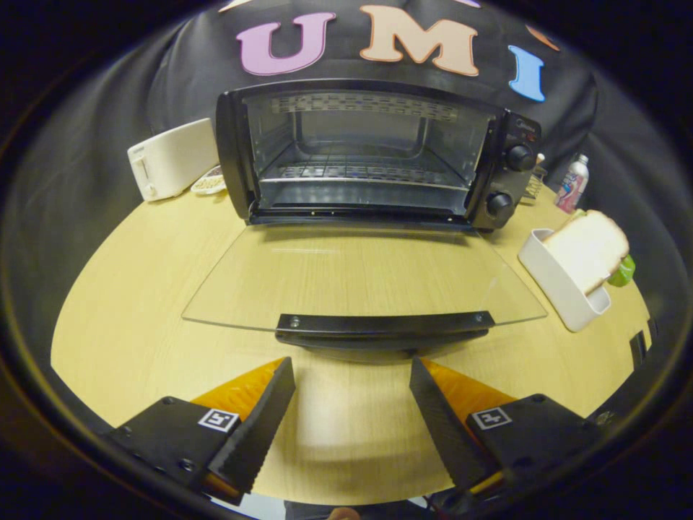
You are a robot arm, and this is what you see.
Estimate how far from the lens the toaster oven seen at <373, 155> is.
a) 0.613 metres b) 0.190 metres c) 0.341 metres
c)
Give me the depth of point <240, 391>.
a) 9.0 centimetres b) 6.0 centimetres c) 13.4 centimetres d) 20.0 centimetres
a)
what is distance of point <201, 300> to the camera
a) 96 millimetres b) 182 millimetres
b)
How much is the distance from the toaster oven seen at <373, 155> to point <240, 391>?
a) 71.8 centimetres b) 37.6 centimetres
b)
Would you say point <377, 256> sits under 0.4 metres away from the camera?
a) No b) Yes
b)
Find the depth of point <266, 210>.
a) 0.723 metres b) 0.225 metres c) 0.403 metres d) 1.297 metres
b)
